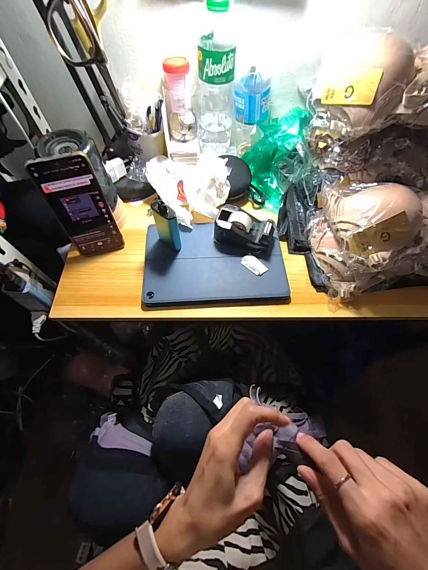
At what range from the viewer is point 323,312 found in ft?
1.336

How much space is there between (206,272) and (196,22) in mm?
378

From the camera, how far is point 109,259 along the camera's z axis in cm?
44.1

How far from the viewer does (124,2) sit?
0.357 m

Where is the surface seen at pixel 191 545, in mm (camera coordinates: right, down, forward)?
(-19, 217, 206)

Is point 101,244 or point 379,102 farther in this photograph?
point 101,244

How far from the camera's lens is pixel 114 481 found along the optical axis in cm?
34.4

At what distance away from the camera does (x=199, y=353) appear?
572 mm

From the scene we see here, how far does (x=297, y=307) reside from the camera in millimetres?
421

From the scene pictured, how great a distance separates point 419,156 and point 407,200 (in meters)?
0.165

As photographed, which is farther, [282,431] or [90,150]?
[90,150]

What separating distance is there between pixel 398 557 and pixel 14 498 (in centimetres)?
106.2

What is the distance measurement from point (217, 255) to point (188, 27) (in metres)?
0.350

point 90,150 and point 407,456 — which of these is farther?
point 407,456

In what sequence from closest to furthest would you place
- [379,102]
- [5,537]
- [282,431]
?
1. [282,431]
2. [379,102]
3. [5,537]

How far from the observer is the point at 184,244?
442mm

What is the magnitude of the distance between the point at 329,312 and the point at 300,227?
0.163m

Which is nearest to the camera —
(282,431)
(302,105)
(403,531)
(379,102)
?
(403,531)

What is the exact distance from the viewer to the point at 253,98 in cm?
41.4

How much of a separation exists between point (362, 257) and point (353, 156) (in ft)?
0.572

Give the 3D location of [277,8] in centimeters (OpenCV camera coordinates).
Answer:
(9.3, -40.5, 36.1)

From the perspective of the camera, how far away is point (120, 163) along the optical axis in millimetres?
469

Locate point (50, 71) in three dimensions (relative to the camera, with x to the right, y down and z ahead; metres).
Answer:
(-0.289, -0.377, 0.437)
